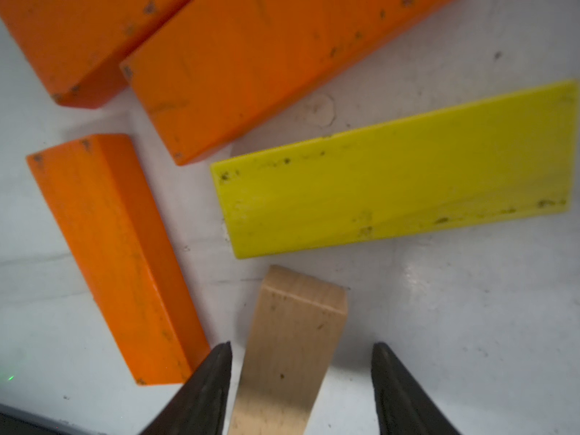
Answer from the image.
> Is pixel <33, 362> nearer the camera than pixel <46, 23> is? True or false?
False.
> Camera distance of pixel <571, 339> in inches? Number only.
3.1
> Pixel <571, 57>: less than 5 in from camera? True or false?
True.
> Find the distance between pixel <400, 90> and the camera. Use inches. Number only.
2.7
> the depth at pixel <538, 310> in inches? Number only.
3.0
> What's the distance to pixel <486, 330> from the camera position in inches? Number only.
3.3
